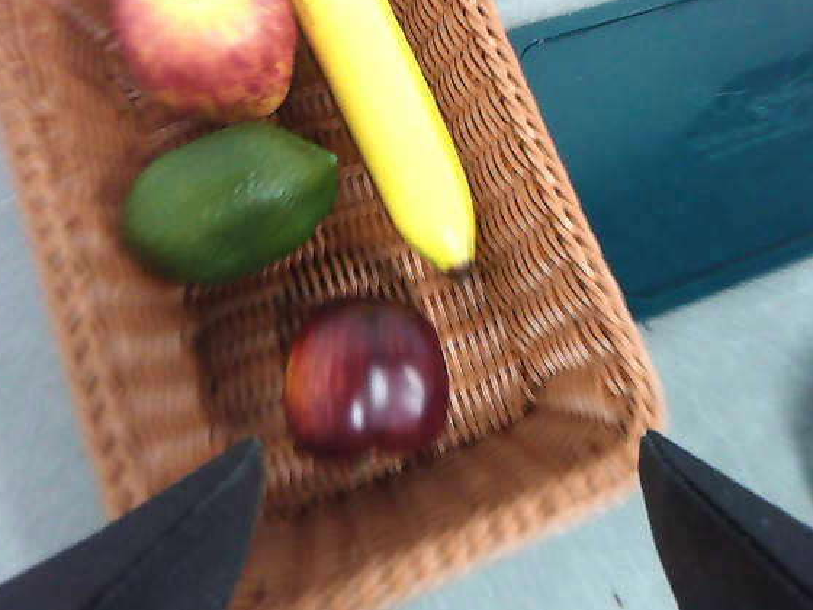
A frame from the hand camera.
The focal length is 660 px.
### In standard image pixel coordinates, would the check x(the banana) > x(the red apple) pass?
Yes.

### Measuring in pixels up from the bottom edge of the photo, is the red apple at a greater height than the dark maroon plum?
Yes.

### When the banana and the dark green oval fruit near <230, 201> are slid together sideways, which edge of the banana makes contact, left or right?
Left.

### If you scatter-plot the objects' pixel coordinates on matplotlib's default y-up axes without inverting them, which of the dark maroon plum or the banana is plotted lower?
The banana.

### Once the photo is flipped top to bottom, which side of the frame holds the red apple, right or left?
Left.

